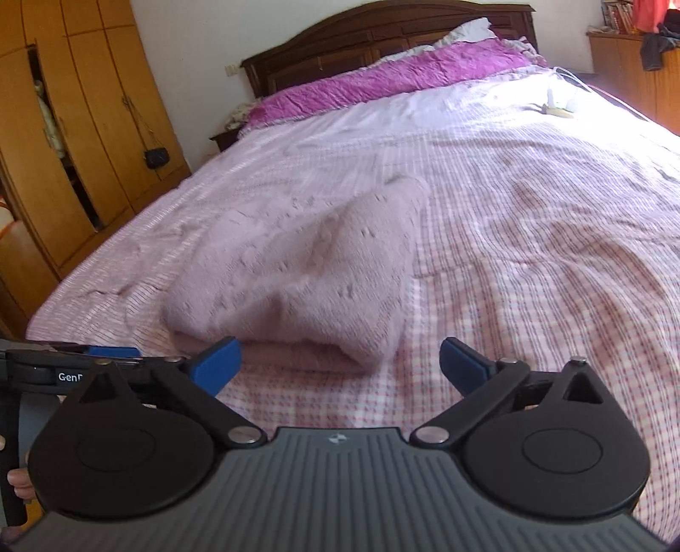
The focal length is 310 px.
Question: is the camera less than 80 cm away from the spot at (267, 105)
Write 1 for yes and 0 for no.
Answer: 0

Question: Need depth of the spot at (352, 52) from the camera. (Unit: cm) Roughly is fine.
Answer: 177 cm

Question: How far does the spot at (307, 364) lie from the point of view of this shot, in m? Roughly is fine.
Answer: 0.23 m

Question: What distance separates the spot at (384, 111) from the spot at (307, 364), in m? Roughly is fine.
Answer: 1.07 m

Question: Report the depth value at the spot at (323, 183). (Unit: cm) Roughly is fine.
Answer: 53 cm

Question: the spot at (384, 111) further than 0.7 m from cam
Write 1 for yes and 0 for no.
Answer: 1

